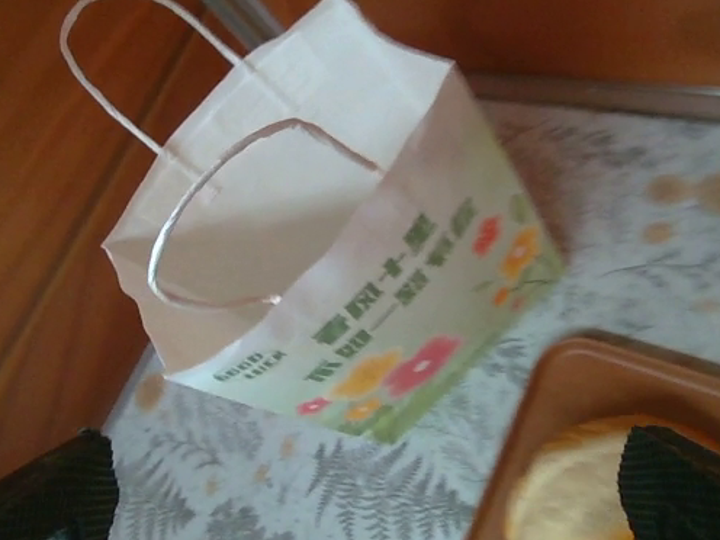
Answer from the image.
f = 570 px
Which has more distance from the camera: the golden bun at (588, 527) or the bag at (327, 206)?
bag
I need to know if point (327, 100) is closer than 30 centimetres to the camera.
no
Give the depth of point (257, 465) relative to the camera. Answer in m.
0.541
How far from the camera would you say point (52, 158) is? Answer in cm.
59.7
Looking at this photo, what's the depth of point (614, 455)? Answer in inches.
13.6
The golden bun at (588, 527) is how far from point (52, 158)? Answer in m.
0.598
